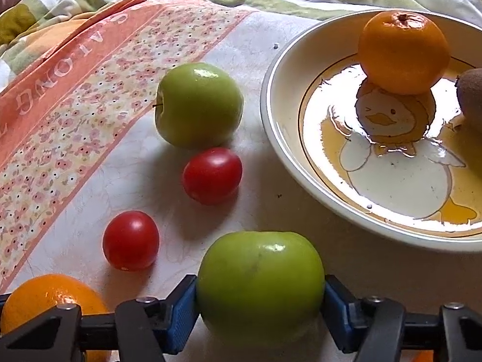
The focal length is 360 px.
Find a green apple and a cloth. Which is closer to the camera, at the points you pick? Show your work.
Green apple: at (261, 283), depth ≈ 11.4 cm
Cloth: at (18, 199), depth ≈ 24.2 cm
Depths: 11.4 < 24.2
Closer to the camera: green apple
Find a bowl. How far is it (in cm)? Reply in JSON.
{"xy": [447, 190], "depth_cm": 17.9}
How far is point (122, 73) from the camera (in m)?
0.305
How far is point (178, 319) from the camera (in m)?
0.103
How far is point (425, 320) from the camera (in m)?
0.090
